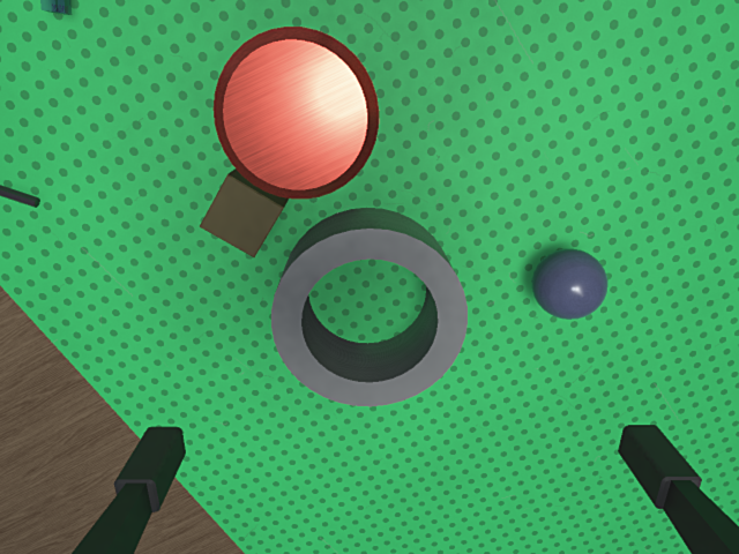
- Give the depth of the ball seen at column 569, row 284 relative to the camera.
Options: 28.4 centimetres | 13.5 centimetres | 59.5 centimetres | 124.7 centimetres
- 28.4 centimetres
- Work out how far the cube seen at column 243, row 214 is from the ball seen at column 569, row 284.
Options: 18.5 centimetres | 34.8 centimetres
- 18.5 centimetres
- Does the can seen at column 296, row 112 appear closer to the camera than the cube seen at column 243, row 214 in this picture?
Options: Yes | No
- Yes
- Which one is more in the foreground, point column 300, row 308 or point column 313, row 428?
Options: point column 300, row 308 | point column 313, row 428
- point column 300, row 308
